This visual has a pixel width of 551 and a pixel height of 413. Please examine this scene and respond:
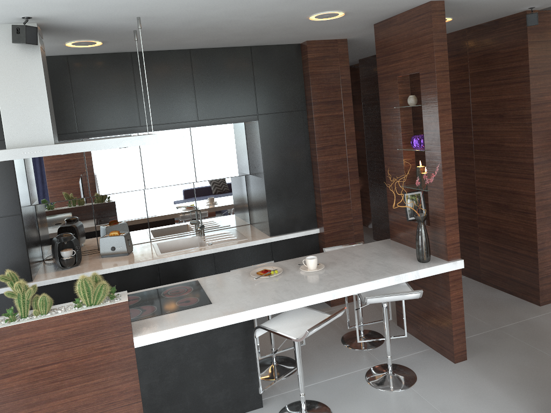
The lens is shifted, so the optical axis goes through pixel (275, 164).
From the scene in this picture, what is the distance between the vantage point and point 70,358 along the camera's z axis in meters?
2.55

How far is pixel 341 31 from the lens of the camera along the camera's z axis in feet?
13.3

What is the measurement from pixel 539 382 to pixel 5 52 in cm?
384

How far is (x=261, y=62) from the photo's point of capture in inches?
172

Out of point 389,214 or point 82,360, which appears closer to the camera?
point 82,360

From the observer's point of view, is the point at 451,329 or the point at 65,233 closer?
the point at 451,329

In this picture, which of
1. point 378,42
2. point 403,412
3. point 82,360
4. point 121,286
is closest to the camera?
point 82,360

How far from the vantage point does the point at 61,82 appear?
3835 mm

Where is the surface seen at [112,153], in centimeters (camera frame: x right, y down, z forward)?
(-152, -10, 445)

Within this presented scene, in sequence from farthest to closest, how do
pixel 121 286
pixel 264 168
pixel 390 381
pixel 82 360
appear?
pixel 264 168, pixel 121 286, pixel 390 381, pixel 82 360

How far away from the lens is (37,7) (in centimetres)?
239

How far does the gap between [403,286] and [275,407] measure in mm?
1171

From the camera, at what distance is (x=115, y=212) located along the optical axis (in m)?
4.68

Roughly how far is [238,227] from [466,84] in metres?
2.73

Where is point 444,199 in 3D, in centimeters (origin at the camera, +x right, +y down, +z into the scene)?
(117, 24, 330)

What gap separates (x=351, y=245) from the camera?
13.4 feet

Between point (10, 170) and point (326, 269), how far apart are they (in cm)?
258

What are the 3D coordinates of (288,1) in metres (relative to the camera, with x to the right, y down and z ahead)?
(0.07, -0.95, 2.78)

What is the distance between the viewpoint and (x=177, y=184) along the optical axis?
4667 mm

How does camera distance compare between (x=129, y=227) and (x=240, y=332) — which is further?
(x=129, y=227)

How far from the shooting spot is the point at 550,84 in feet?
13.3

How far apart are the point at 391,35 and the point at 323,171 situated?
1432 mm

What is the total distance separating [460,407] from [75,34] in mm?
3390
